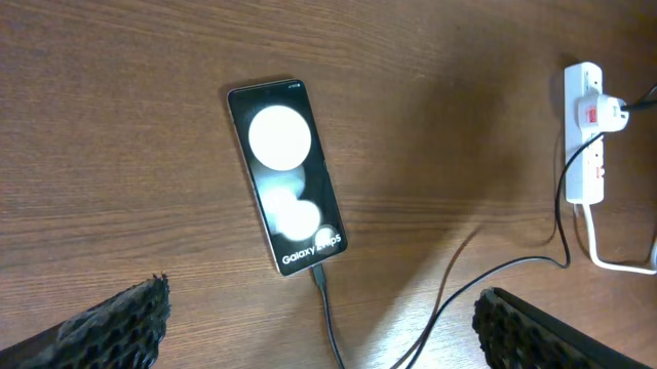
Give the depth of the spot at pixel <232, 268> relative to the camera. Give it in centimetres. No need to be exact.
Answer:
The depth is 28 centimetres.
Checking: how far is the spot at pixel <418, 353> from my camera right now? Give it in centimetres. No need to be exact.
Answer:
The depth is 36 centimetres.
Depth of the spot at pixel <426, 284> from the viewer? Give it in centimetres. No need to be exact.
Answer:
It's 37 centimetres away.
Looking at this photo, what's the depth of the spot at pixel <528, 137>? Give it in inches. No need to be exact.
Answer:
Maybe 18 inches.
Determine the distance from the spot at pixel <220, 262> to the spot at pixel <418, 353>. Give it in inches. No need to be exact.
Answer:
Around 9 inches, point to point.
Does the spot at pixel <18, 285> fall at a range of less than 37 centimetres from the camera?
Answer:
yep
